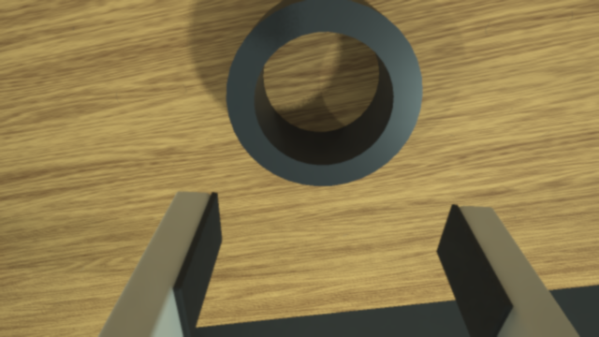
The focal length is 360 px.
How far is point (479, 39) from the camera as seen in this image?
0.734 ft

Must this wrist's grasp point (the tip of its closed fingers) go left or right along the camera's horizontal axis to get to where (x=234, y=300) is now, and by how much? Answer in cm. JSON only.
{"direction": "left", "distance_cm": 7.3}

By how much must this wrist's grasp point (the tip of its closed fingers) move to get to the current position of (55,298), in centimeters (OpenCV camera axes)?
(-25.0, 11.1, 24.4)

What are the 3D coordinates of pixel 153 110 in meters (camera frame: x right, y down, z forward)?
(-0.103, -0.040, 0.253)

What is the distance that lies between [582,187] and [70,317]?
1.581 ft

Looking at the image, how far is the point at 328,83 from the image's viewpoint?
0.788 feet

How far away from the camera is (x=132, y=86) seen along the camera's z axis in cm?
24.4

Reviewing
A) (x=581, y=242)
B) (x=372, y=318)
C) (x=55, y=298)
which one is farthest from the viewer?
(x=372, y=318)

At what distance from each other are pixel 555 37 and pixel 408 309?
1.48 m

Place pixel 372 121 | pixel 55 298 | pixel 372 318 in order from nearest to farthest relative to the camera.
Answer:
pixel 372 121 → pixel 55 298 → pixel 372 318

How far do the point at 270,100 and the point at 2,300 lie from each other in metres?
0.35

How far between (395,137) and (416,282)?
184 mm

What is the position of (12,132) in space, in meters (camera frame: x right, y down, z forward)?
(-0.210, -0.026, 0.264)

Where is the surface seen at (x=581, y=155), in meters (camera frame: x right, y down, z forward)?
(0.205, -0.009, 0.263)

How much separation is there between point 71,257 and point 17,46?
0.19 meters

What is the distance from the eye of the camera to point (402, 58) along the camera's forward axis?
18.4 cm

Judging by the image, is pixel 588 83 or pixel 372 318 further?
pixel 372 318

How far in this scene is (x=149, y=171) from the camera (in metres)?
0.28

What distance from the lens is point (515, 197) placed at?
0.28 metres

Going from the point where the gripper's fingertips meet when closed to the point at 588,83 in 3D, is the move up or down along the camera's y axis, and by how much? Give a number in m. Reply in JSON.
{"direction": "up", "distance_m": 0.072}

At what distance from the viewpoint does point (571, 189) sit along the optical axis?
27.8 centimetres

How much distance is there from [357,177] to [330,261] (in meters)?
0.13

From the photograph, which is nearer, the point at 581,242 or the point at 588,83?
the point at 588,83

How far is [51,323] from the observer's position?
376 mm

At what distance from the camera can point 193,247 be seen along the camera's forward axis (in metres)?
0.09

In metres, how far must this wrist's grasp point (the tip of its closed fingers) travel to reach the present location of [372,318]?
1.59
